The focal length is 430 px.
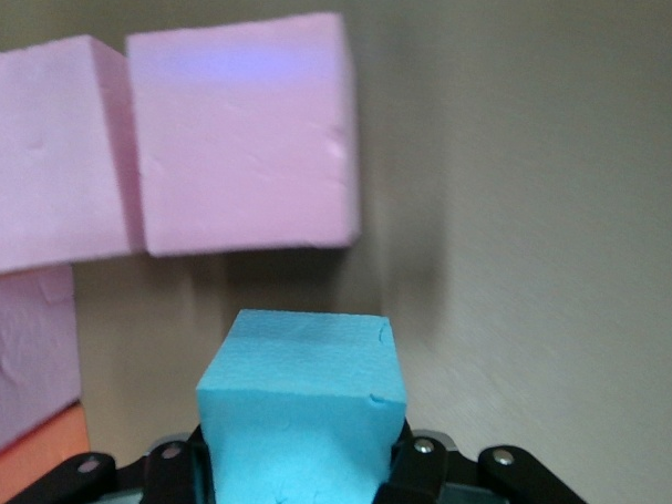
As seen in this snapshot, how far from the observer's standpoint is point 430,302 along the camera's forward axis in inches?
7.04

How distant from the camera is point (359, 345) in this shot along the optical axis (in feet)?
0.477

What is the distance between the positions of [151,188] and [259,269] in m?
0.070

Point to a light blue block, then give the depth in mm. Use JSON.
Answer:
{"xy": [301, 409], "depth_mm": 116}

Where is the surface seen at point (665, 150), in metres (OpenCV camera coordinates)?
(0.127, -0.039, 0.162)

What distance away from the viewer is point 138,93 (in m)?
0.119

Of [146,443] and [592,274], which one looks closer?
[592,274]

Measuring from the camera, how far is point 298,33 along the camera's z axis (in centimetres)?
11.3

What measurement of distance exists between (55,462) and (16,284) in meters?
0.082

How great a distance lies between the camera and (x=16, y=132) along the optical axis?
0.125m

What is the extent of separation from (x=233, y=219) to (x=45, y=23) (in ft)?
0.473

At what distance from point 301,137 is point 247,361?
0.068 m

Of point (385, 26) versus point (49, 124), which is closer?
point (49, 124)

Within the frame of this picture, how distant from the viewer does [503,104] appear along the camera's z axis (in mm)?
166

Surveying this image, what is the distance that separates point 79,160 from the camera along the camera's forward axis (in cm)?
12.3

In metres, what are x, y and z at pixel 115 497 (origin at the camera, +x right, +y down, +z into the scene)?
(-0.053, 0.060, 0.103)

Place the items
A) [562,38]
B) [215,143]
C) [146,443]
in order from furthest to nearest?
1. [146,443]
2. [562,38]
3. [215,143]

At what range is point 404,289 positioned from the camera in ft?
0.588
